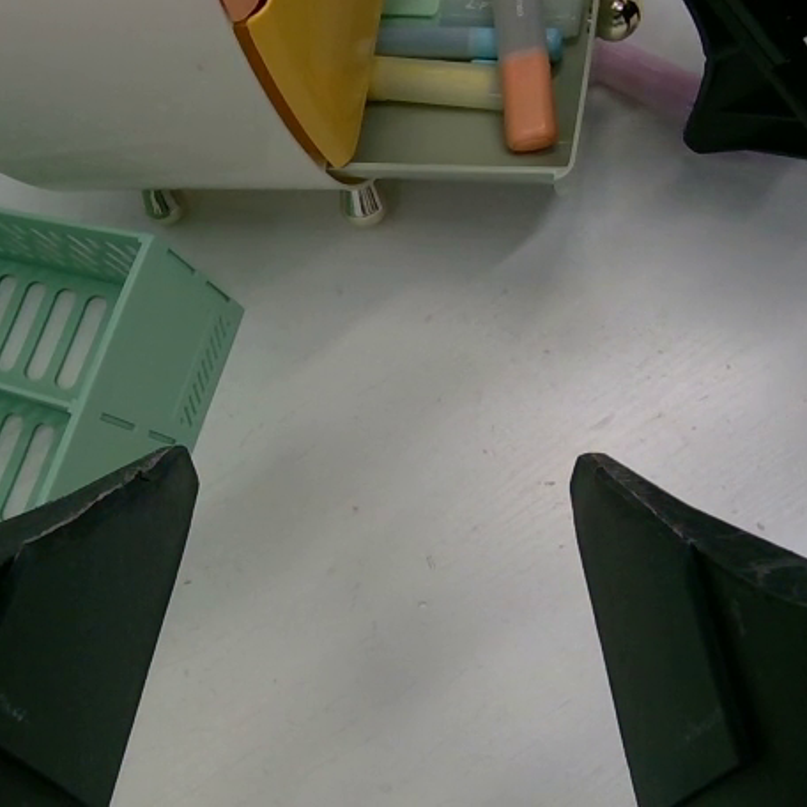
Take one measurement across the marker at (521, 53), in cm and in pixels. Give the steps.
True span ≈ 2.1 cm
Opposite edges: (499, 56), (545, 51)
Apparent span = √((545 − 499)² + (56 − 51)²) = 46 px
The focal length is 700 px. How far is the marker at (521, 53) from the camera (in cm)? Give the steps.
Depth = focal length × true span / apparent span = 700 × 2.1 / 46 = 32.0 cm
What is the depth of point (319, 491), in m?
0.347
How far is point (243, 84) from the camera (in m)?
0.230
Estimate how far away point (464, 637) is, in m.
0.311
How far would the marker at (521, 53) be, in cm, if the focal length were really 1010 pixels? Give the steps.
Depth = focal length × true span / apparent span = 1010 × 2.1 / 46 = 46.1 cm
